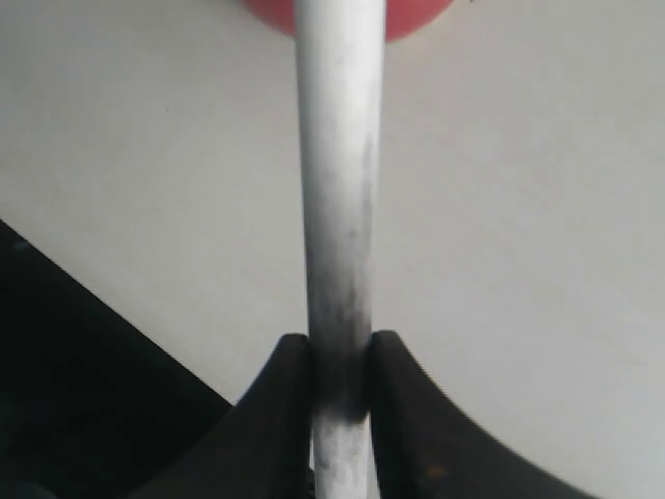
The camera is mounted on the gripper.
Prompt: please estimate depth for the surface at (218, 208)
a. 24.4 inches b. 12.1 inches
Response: b

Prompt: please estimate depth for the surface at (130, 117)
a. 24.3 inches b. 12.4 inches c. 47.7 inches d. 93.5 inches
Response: b

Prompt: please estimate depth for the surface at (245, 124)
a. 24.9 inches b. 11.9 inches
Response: b

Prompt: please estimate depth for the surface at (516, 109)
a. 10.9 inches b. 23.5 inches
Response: a

